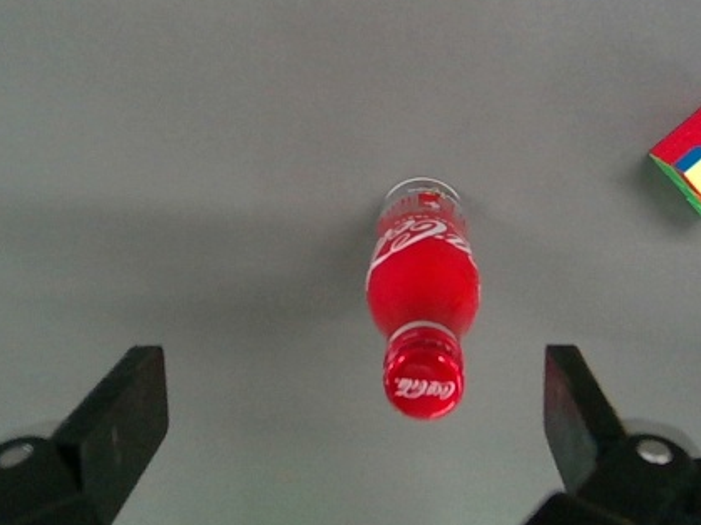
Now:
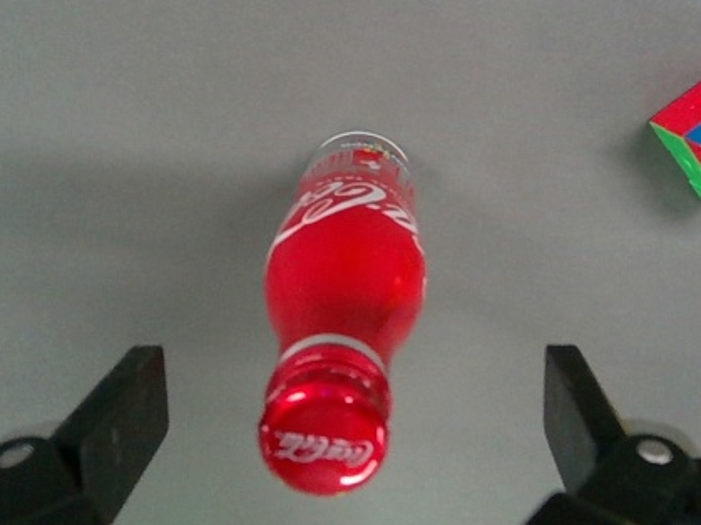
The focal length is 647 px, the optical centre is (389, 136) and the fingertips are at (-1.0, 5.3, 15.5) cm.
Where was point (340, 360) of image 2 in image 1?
[430, 335]
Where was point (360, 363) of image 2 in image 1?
[442, 337]
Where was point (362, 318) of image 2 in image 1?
[439, 311]
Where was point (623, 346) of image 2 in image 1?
[641, 334]
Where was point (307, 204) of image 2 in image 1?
[391, 238]
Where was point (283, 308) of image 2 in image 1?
[385, 309]
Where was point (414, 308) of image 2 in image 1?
[474, 306]
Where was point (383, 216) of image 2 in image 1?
[447, 243]
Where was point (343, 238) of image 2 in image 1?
[421, 260]
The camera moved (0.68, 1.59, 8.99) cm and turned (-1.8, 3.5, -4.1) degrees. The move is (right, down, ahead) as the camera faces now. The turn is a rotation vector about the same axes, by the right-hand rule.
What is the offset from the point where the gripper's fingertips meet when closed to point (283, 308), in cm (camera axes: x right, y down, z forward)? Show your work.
Same point in image 1: (385, 309)
Lens distortion: small
With the camera's turn undone = (385, 309) rotated by (1.8, -3.5, 4.1) degrees = (334, 286)
Disparity in x = 334 - 283 = 51 px
Pixels from centre = 334 - 389 = -55 px
Depth = (focal length · move right - pixels from centre · move ahead) / disparity = (647 · 0.68 - (-55) · 8.99) / 51 = (439.96 - (-494.45)) / 51 = 934.41 / 51 = 18.3 cm
Right of the camera = (x - centre x) · depth / focal length = (283 - 389) · 18.3 / 647 = -3.0 cm
Down from the camera = (y - centre y) · depth / focal length = (308 - 136) · 18.3 / 647 = 4.9 cm
Offset = (right, down, depth) - fingertips = (-3.0, 4.9, 18.3) - (-1.0, 5.3, 15.5) = (-2.0, -0.4, 2.8) cm
Would closing now pinch that exact spot? no
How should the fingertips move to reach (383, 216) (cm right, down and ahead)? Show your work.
Same point in image 1: (447, 243)
Lens distortion: small
With the camera's turn undone = (447, 243) rotated by (1.8, -3.5, 4.1) degrees = (400, 224)
Disparity in x = 400 - 383 = 17 px
Pixels from centre = 400 - 389 = 11 px
Depth = (focal length · move right - pixels from centre · move ahead) / disparity = (647 · 0.68 - 11 · 8.99) / 17 = (439.96 - 98.89) / 17 = 341.07 / 17 = 20.1 cm
Right of the camera = (x - centre x) · depth / focal length = (383 - 389) · 20.1 / 647 = -0.2 cm
Down from the camera = (y - centre y) · depth / focal length = (216 - 136) · 20.1 / 647 = 2.5 cm
Offset = (right, down, depth) - fingertips = (-0.2, 2.5, 20.1) - (-1.0, 5.3, 15.5) = (0.8, -2.8, 4.6) cm
Would closing now pinch that exact spot? no
